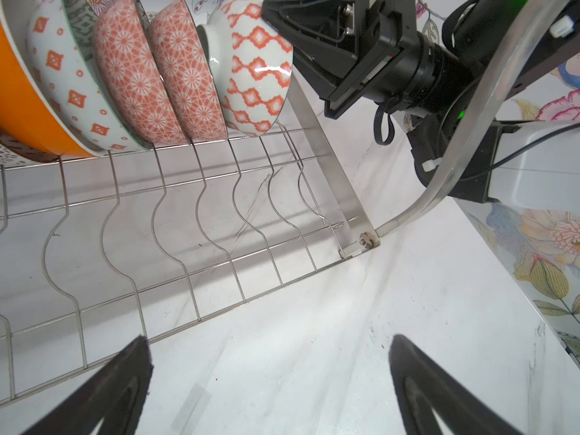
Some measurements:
Query: Hey, which is nearer the camera, the point at column 9, row 141 or the point at column 504, row 135?
Result: point at column 9, row 141
Query: If I drew a straight line from the point at column 228, row 34 to the point at column 74, row 95, how long would it be, in millimetres? Leave out the unit.
Result: 117
Query: What's the camera depth reading for the point at column 84, row 149, in millimetres? Leave out the unit.
Result: 172
Query: Depth-wise, the point at column 487, row 25 or the point at column 74, row 95: which comes first?
Result: point at column 74, row 95
Query: Estimate the real-world distance between the point at column 84, row 149 and the point at column 207, row 87. Measure in millimetres. Leave out the unit.
Result: 103
Query: Is the separation between the point at column 207, row 87 and the camera under 100 millimeters?
Result: No
Query: For the log: distance between the point at column 487, row 25 and the point at column 504, row 135, in millimetres? Leave out the unit.
Result: 75
Query: the camera and the point at column 228, row 34 more than 310 millimeters apart?
Result: No
